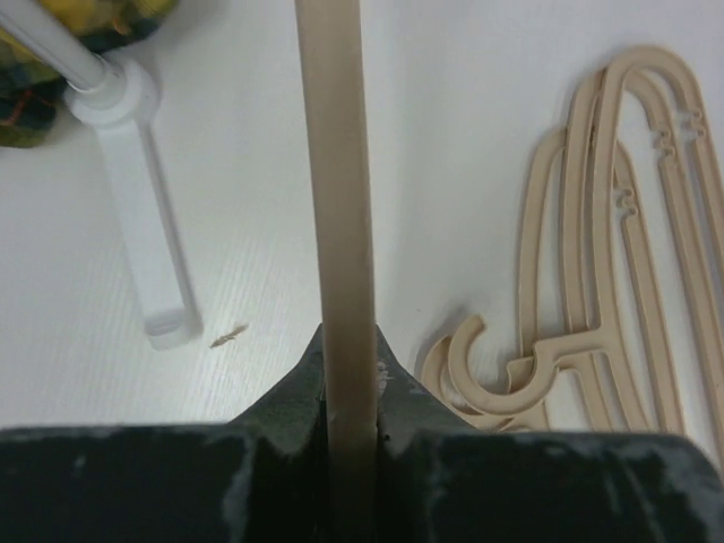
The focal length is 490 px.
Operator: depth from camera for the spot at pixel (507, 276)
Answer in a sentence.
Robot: The range from the camera to the spot at pixel (507, 276) is 369 millimetres.
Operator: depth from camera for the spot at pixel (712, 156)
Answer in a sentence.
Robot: From where the picture was taken, the spot at pixel (712, 156) is about 367 millimetres away.
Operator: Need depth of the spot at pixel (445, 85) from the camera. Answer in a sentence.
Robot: From the look of it, the spot at pixel (445, 85) is 372 millimetres from the camera.
